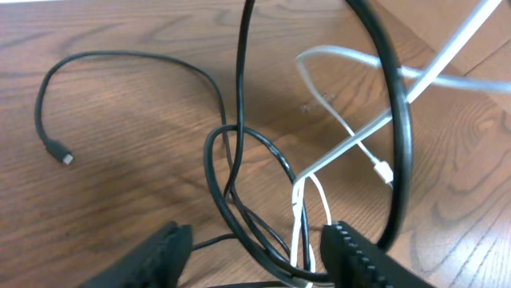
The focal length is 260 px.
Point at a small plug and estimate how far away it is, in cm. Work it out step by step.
Pixel: (61, 153)
Endpoints: (47, 141), (71, 162)
Size in the image = sqrt((71 - 47)^2 + (162 - 141)^2) = 32 px
Physical size: about 3.2 cm
Distance = focal length * physical size / size in the image = 260 * 3.2 / 32 = 26.0 cm
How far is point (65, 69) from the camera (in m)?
0.302
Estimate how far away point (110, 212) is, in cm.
23.8
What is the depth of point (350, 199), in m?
0.335
